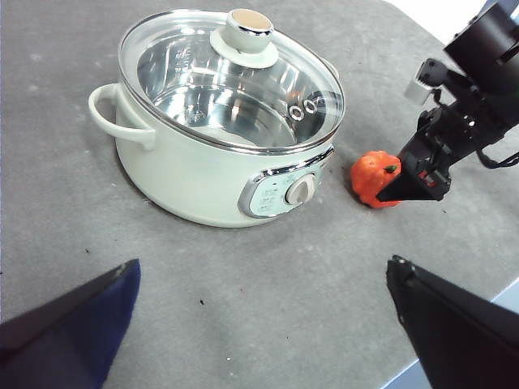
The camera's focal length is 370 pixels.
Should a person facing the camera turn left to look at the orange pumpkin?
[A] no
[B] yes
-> [B]
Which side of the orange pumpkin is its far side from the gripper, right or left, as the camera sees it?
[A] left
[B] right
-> [B]
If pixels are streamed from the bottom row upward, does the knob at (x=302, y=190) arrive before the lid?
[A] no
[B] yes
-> [B]
